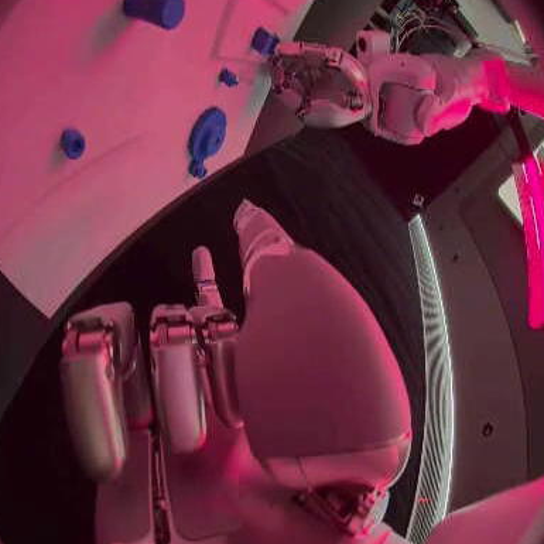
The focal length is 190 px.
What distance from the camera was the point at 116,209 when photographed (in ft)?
0.481

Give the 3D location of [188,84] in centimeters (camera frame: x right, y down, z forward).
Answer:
(-7.4, -14.2, 13.6)

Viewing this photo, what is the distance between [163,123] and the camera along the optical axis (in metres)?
0.141

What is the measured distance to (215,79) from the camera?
16.2 centimetres

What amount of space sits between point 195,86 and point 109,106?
9.3 cm

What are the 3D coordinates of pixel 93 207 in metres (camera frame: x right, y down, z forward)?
(-0.149, -0.047, 0.115)

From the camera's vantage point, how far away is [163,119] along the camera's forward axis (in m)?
0.137

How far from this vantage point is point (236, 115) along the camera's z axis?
0.823 ft

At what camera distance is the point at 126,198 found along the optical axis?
15.3 cm

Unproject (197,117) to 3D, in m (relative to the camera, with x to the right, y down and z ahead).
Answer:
(-0.081, -0.140, 0.180)

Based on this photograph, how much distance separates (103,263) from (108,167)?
0.348 ft

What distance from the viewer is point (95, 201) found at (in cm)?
11.4

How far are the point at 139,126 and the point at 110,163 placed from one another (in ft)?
0.110

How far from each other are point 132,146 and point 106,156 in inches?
1.03

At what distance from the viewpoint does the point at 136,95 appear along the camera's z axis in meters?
0.095

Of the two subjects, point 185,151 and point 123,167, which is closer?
point 123,167

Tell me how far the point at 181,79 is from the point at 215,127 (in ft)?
0.257

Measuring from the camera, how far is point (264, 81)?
0.247 meters

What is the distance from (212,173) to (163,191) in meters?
0.126
